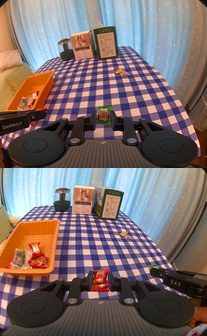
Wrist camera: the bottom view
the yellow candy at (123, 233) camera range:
50 cm
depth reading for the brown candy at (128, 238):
49 cm
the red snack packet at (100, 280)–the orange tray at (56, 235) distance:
24 cm
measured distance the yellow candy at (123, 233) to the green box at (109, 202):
21 cm
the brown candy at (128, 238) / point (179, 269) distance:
107 cm
